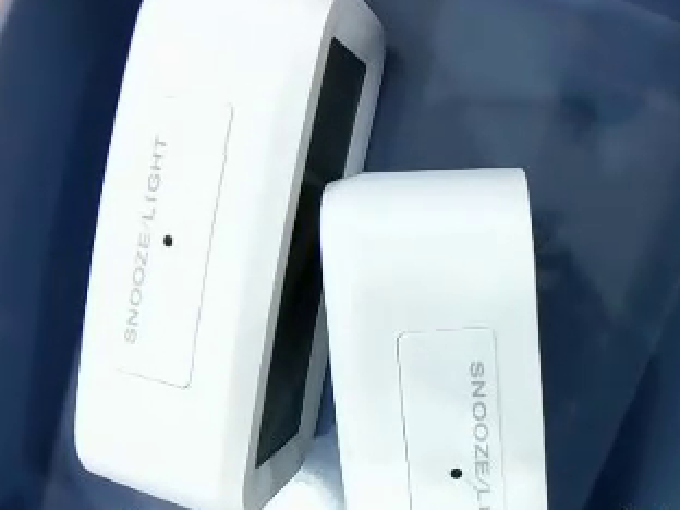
In this picture, how far from the camera is pixel x=493, y=5 in millimetres? Leave out the unit. -> 233
How much is the distance from pixel x=484, y=452 to pixel x=524, y=389 in millimetres? Leave out the unit. -> 17
Give me the direct distance from pixel x=572, y=216 to pixel x=493, y=5. In millimetres, please. Leave out the unit. -> 70
Where along the depth axis is pixel x=136, y=413, counting from the camera in millimetres? Leave out the unit. -> 184
Kindly provide the distance between pixel x=107, y=55 and pixel x=443, y=33. In millimetres, please. Leave out the unit. -> 102
Give me the depth of pixel x=484, y=452. In millimetres, please. Leave out the unit. -> 167
depth of pixel x=572, y=216
In millimetres, please. Leave out the unit. -> 232
Who's closer to the camera, pixel x=443, y=33 or pixel x=524, y=389? -> pixel x=524, y=389
